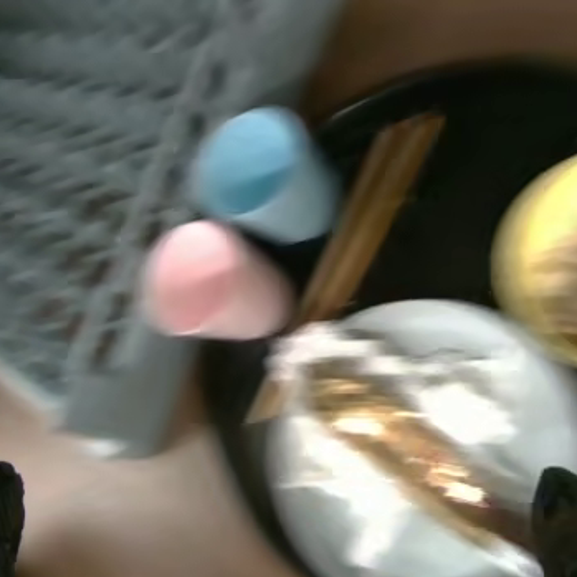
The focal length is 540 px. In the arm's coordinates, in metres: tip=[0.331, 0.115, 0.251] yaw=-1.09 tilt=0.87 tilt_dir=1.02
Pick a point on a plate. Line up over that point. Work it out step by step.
Plate: pixel (544, 412)
Going straight down, the gripper lands at: (510, 468)
Gap right in the image ≈ 0.022 m
Gap up in the image ≈ 0.030 m
Image right, in the arm's axes = (cos(yaw), sin(yaw)) = (cos(-1.09), sin(-1.09)) = (0.462, -0.887)
Image up, in the arm's axes = (-sin(yaw), cos(yaw)) = (0.887, 0.462)
Move = gap right · image right + gap up · image up = 0.022 · (0.462, -0.887) + 0.030 · (0.887, 0.462) = (0.037, -0.006) m
New position = tip + move = (0.331, 0.115) + (0.037, -0.006) = (0.368, 0.109) m
Length of the move = √(0.037² + (-0.006)²) = 0.037 m
Already lined up (within 0.02 m)? 0.037 ≥ 0.02, so no
